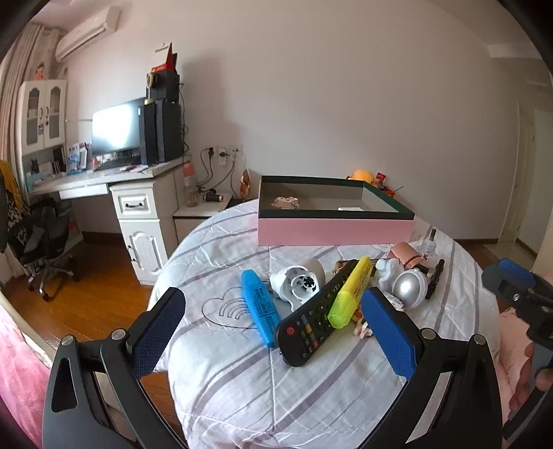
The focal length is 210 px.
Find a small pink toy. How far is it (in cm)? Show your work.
Pixel: (284, 202)
Edge pixels: (272, 203), (298, 203)
Size in pixels = 298 - 272 = 26 px
Actual size: about 5.2 cm
Distance = focal length * actual size / size in pixels = 210 * 5.2 / 26 = 42.0 cm
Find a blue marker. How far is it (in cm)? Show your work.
Pixel: (259, 307)
Edge pixels: (249, 313), (274, 302)
Size in pixels = sqrt((274 - 249)^2 + (313 - 302)^2) = 27 px
Actual size: about 2.6 cm
Distance = focal length * actual size / size in pixels = 210 * 2.6 / 27 = 20.2 cm
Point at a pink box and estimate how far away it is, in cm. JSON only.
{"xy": [335, 231], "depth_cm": 32.3}
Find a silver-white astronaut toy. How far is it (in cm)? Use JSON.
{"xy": [402, 283], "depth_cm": 19.2}
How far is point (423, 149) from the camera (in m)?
1.326
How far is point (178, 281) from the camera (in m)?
0.238
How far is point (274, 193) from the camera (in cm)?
52.4
